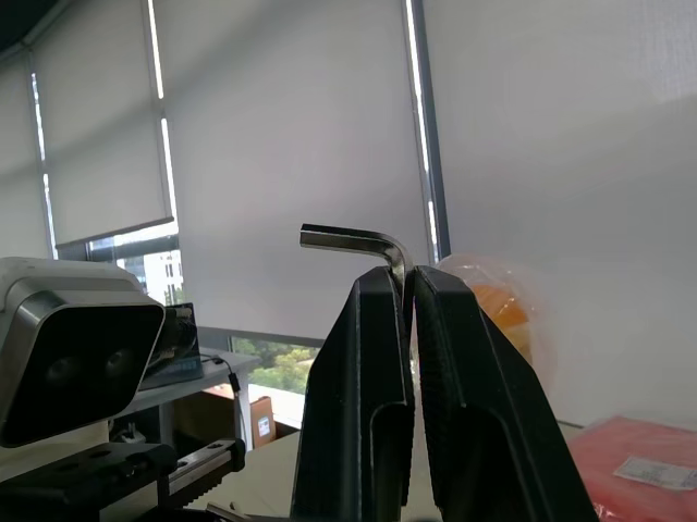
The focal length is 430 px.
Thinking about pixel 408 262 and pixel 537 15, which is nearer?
pixel 408 262

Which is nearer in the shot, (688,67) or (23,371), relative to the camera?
(23,371)

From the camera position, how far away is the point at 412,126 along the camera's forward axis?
34.64 inches

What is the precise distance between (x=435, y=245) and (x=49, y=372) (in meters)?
0.795

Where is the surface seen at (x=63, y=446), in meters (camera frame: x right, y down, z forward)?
(-0.095, 0.064, 0.144)

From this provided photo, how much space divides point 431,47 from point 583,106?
0.315 metres

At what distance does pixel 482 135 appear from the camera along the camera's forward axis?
30.95 inches

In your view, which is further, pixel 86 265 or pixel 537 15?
pixel 537 15

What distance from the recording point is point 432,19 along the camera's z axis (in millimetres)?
826

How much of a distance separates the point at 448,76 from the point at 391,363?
86.0cm

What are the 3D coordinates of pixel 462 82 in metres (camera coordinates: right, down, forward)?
(0.225, -0.335, 0.801)

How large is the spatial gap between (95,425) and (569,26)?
0.808 m

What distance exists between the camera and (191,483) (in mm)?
155

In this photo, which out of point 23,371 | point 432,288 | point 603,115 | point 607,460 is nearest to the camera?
point 432,288

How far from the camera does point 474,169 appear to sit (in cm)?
80.4

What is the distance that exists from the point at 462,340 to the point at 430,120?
84.9 cm

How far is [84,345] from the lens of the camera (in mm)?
118

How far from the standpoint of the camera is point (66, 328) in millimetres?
110

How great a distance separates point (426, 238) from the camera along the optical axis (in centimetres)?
88.6

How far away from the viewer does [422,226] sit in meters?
0.890

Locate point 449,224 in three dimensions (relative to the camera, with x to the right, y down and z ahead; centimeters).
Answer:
(21.1, -7.0, 85.1)

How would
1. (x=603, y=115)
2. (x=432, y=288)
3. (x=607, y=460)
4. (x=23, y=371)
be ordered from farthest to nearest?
(x=603, y=115) → (x=607, y=460) → (x=23, y=371) → (x=432, y=288)

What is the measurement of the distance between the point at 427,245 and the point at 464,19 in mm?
432
